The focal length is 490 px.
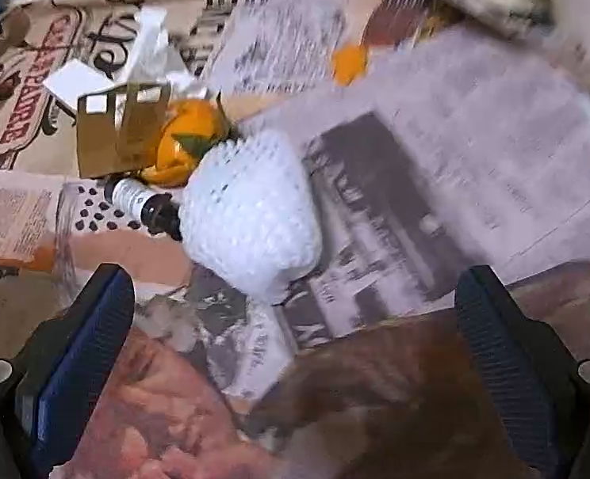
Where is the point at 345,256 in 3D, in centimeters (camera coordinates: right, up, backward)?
(3.2, -1.2, -31.5)

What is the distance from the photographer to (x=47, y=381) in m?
0.08

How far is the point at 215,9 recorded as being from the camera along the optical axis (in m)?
0.50

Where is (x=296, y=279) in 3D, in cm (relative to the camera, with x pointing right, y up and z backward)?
(0.1, -2.6, -31.2)

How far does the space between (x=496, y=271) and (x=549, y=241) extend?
0.04 metres

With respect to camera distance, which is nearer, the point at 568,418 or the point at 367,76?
the point at 568,418

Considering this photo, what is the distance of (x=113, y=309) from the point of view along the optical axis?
0.11 m

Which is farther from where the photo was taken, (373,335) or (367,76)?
(367,76)

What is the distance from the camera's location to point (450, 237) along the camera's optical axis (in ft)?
1.02

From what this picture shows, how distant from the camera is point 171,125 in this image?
1.139 feet

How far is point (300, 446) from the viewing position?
25.6 centimetres

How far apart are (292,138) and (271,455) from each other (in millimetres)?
237

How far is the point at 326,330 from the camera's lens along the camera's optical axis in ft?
0.95

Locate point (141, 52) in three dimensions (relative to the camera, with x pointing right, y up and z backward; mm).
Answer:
(-138, 163, -396)

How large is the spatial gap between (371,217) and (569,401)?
0.852ft

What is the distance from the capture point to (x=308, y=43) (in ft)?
1.45

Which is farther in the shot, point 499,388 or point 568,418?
point 499,388

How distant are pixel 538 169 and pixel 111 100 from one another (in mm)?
329

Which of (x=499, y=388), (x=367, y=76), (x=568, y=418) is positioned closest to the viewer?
(x=568, y=418)

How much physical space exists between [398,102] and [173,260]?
0.716ft

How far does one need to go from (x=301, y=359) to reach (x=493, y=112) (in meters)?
0.24

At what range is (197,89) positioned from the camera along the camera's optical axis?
413 millimetres

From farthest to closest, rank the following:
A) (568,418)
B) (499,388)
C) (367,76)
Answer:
(367,76) → (499,388) → (568,418)
